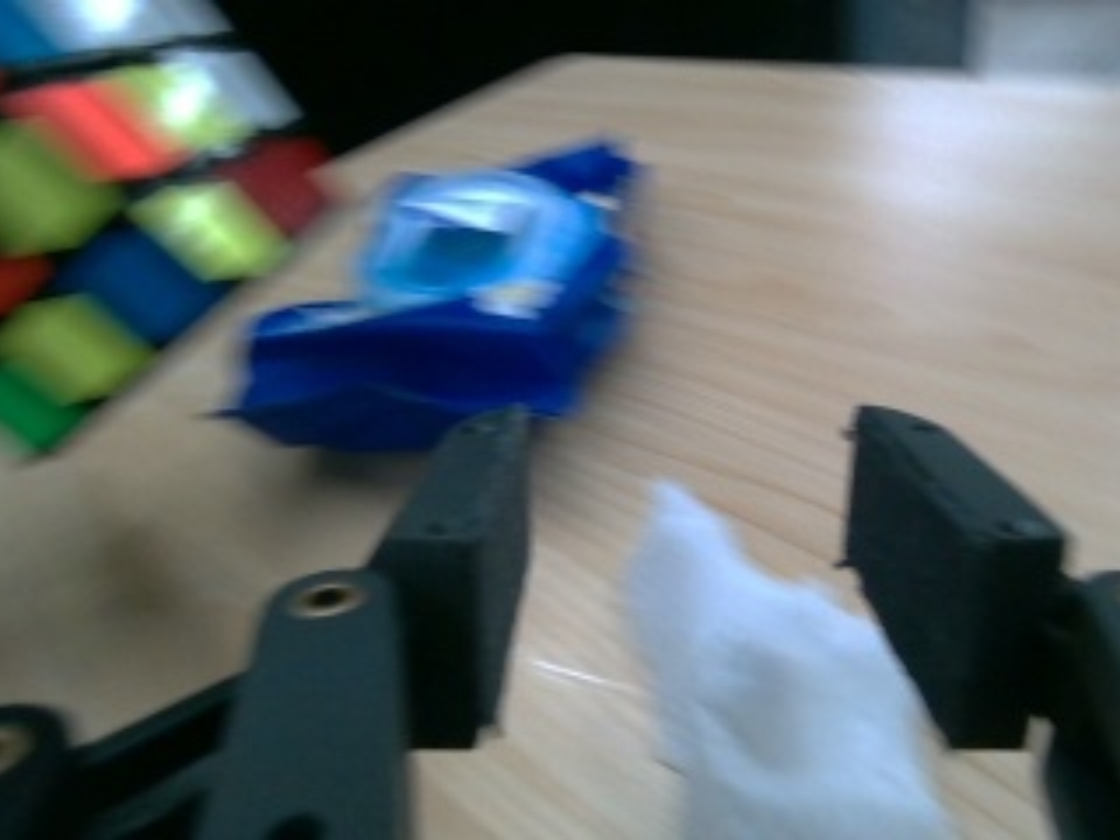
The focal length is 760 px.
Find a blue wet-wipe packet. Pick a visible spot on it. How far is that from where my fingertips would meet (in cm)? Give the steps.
Where the fingertips would meet: at (687, 464), depth ≈ 11.2 cm
Blue wet-wipe packet: at (474, 330), depth ≈ 21.6 cm
Ahead = object depth − fingertip depth = 21.6 − 11.2 = 10.4 cm
Right of the fingertips ≈ -5.2 cm
Down from the fingertips ≈ -3.2 cm
Distance = √(ahead² + right² + down²) = √(10.4² + (-5.2)² + (-3.2)²) = 12.1 cm
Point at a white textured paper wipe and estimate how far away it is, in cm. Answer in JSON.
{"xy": [785, 701], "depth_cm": 16.4}
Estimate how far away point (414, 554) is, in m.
0.068
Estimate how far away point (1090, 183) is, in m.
0.323
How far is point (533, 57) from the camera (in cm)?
138.5
